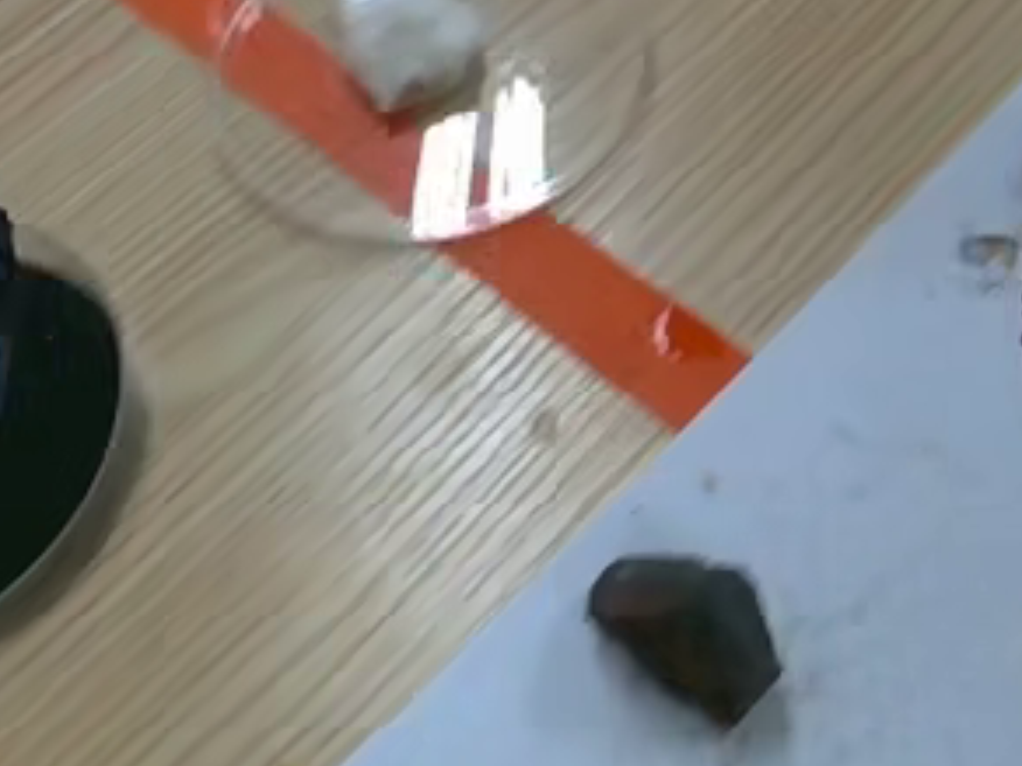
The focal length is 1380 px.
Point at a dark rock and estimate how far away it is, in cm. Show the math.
Pixel: (680, 610)
Opposite edges: (628, 560), (769, 691)
Apparent size = √((769 − 628)² + (691 − 560)²) = 192 px
True size ≈ 2.7 cm
Distance from the camera = focal length × true size ÷ apparent size = 1380 × 2.7 ÷ 192 = 19.4 cm
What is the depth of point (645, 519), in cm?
22.1
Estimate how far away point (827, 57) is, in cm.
27.1
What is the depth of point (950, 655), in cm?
20.2
